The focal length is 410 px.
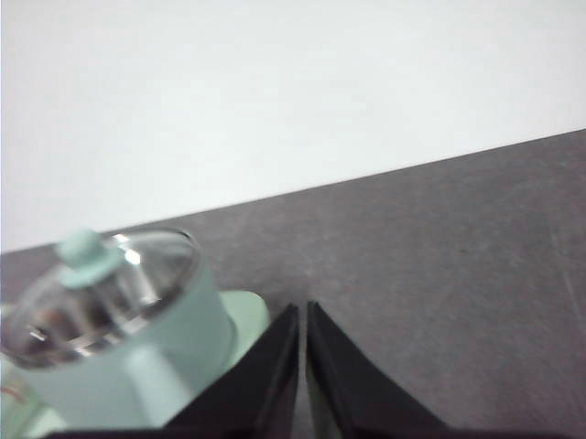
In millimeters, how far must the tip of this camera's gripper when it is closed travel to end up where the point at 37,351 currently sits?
232

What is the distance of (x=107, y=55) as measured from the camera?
73.5 cm

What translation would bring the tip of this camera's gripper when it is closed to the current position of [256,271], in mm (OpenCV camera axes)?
(-61, 44, 447)

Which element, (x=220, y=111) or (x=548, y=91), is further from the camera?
(x=220, y=111)

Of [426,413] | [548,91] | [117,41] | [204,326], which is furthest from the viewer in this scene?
[117,41]

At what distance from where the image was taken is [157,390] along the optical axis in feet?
0.80

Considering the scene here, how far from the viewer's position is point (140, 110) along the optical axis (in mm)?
773

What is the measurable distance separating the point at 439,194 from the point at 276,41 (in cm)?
36.2

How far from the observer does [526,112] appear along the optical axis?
675 mm

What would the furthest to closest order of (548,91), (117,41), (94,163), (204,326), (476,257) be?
(94,163) > (117,41) > (548,91) > (476,257) > (204,326)

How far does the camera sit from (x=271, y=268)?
0.56 m

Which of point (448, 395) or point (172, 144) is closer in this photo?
point (448, 395)

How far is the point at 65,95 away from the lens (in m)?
0.78

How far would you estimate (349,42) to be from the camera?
668mm

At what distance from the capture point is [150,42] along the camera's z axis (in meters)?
0.71

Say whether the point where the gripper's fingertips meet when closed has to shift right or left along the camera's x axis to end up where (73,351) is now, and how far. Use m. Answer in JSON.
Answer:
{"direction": "left", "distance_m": 0.143}

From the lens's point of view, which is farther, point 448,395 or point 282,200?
point 282,200

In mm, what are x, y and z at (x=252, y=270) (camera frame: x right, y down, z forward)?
(-67, 73, 574)

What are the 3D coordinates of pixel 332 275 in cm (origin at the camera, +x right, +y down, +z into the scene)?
(4.0, 7.1, 50.8)

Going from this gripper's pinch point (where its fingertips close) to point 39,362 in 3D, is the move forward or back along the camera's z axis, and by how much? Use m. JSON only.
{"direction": "forward", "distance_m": 0.139}

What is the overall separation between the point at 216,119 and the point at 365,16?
0.31m

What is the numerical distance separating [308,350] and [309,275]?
414mm

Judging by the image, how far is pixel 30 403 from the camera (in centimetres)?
34.6

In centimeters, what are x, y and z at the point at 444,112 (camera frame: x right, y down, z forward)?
(24.1, -17.8, 69.3)

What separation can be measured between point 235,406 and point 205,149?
0.76 metres

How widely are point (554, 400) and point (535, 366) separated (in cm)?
3.2
